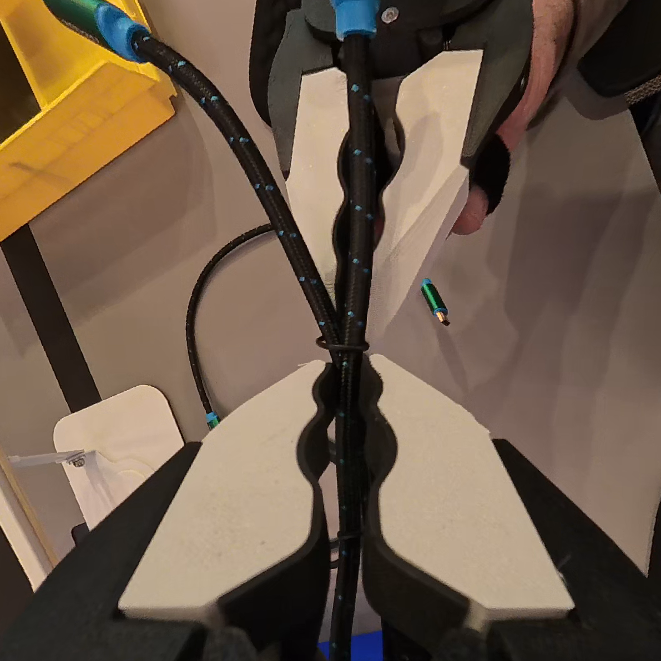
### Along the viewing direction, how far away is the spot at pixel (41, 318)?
0.536 m

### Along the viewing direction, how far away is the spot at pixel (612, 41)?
0.353 m

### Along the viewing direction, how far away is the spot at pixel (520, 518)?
0.070 m

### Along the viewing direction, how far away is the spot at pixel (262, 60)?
0.442 m

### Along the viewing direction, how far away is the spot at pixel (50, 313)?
0.533 m

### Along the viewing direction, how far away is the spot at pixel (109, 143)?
0.476 m

